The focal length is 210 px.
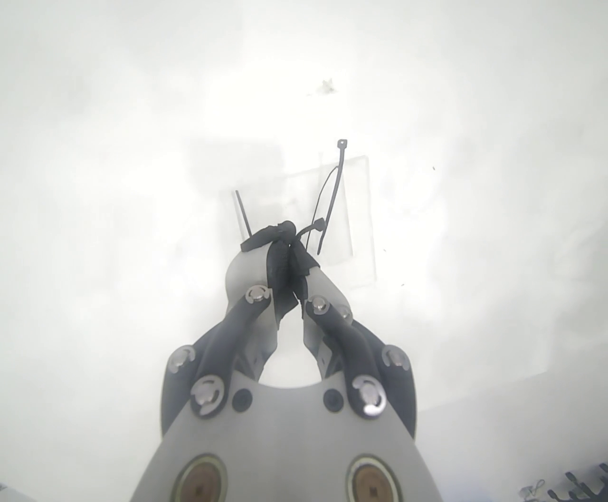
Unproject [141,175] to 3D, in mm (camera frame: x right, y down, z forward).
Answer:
(-112, -55, 157)

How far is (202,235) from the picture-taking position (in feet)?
0.583

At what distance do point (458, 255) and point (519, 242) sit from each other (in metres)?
0.063

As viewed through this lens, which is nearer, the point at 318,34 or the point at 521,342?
the point at 318,34

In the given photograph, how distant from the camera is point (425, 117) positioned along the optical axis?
0.527ft

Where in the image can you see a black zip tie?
[311,226]

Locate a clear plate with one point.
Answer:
(360, 213)

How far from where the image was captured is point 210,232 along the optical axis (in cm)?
17.8

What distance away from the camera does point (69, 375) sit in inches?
8.68

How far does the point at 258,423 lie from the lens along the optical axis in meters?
0.055

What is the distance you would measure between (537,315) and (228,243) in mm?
367

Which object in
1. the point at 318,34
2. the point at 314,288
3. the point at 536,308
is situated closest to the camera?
the point at 314,288

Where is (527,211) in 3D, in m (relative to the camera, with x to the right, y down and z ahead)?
(0.222, -0.036, 0.200)

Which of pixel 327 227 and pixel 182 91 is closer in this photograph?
pixel 182 91

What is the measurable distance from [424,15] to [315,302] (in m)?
0.196

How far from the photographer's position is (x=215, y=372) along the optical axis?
6.5 centimetres

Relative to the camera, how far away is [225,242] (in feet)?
0.598

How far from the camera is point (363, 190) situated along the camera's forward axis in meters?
0.177
